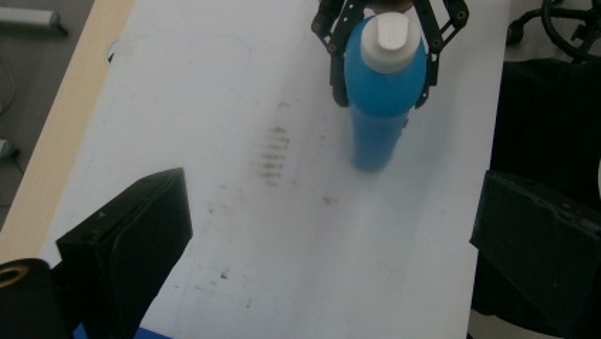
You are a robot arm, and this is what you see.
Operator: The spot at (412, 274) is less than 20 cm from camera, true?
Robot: no
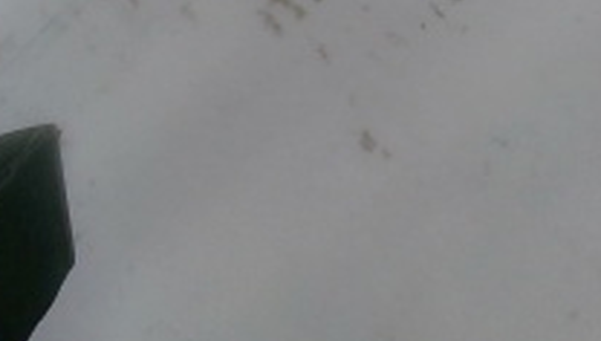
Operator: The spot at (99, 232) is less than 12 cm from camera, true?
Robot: no
